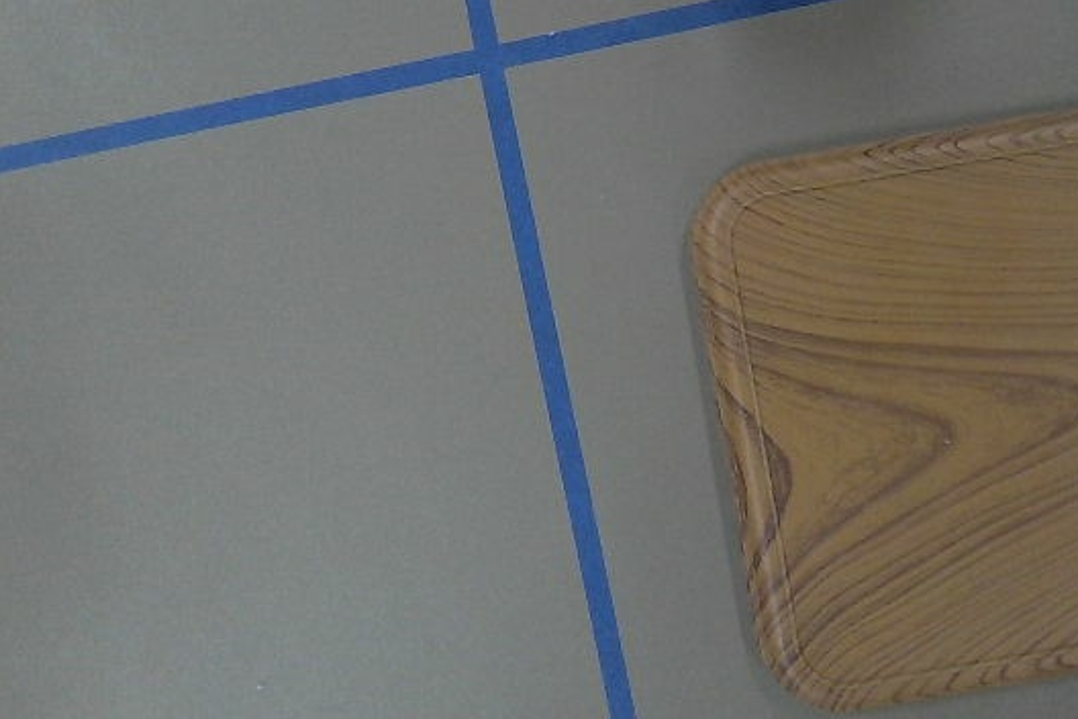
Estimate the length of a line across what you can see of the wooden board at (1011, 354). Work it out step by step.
Real span ≈ 21.4 cm
Edge pixels: (974, 129), (1065, 671)
Span in pixels = √((1065 − 974)² + (671 − 129)²) = 550 px
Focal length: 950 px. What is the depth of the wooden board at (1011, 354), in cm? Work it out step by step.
Depth = focal length × real span / span in pixels = 950 × 21.4 / 550 = 37.0 cm
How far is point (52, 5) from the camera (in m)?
0.39
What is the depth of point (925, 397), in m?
0.37
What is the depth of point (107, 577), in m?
0.39
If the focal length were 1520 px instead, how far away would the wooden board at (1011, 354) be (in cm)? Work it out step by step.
Depth = focal length × real span / span in pixels = 1520 × 21.4 / 550 = 59.1 cm
